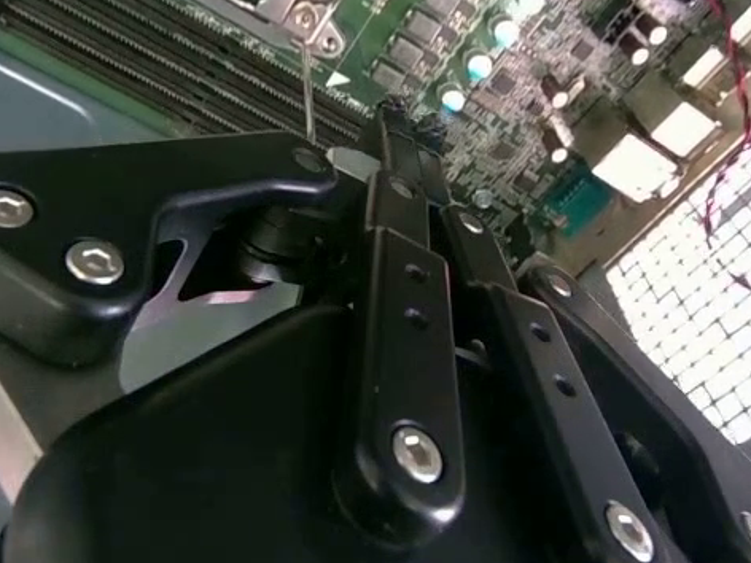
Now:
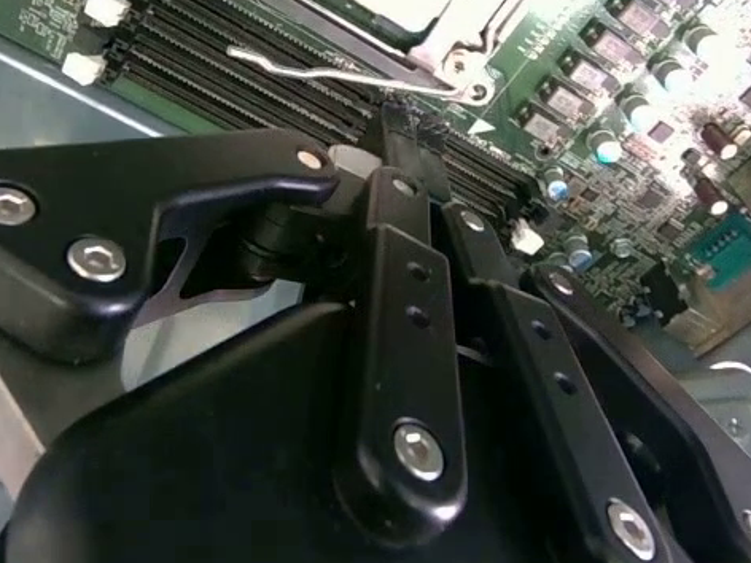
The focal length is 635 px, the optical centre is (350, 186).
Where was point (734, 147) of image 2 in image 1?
[564, 95]
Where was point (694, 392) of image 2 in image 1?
hidden
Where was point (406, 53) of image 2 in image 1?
[255, 6]
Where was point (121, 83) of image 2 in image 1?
[0, 36]
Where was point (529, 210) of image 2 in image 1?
hidden
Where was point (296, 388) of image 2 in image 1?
on the gripper
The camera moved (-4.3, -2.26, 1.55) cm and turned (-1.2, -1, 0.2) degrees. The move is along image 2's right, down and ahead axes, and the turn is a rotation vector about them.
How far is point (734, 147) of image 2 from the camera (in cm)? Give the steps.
Match in image 1: (564, 95)
Lens distortion: small
With the camera's turn undone = (564, 95) rotated by (1.2, 1, -0.2) degrees = (577, 80)
Shift in x = 577 - 734 = -157 px
Pixels from centre = 577 - 350 = 227 px
Depth = (focal length · move right - pixels from centre · move ahead) / shift = (635 · (-4.3) - 227 · 1.55) / (-157) = (-2730.5 - 351.85) / (-157) = -3082.35 / (-157) = 19.6 cm
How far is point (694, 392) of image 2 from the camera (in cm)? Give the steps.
Match in image 1: hidden, so can't triangulate
Depth ≈ 19.4 cm
